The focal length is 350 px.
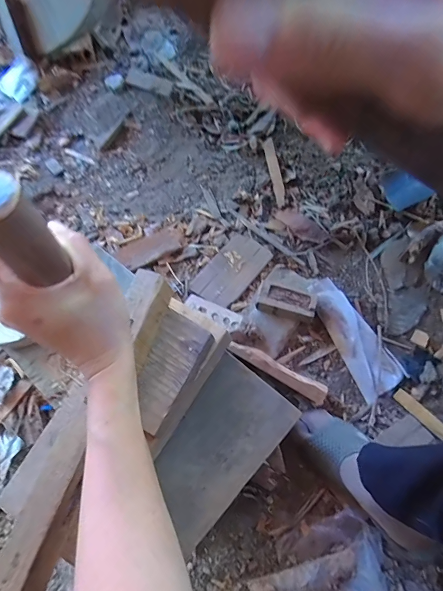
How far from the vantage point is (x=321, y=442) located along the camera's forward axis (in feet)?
1.788

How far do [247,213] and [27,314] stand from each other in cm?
61.1

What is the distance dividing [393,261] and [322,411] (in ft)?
1.077

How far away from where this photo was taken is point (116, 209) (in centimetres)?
81.8

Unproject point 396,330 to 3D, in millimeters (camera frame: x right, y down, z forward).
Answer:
(331, 66, 656)

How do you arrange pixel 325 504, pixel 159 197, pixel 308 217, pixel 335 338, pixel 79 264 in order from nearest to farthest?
pixel 79 264
pixel 325 504
pixel 335 338
pixel 308 217
pixel 159 197

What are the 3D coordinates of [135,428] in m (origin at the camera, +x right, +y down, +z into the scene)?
(-0.060, 0.092, 0.240)

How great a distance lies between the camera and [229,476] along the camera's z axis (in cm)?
45.5

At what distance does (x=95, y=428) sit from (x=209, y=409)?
0.277 m

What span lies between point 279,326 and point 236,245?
193 millimetres

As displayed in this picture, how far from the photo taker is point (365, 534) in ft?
1.618

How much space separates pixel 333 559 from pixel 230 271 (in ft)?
1.586

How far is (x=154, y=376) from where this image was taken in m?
0.428

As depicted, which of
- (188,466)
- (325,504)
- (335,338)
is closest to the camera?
(188,466)

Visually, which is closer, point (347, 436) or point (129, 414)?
point (129, 414)

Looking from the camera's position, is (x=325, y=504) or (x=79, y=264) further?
(x=325, y=504)

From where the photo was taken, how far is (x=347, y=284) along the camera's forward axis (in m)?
0.686

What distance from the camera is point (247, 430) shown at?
481 millimetres

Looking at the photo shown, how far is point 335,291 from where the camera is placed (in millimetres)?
656

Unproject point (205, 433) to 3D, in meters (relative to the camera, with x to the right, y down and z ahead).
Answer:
(-0.022, 0.191, 0.480)

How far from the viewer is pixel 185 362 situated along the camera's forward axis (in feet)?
1.407

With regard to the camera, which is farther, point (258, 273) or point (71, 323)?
point (258, 273)

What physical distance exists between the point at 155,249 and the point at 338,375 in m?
0.443
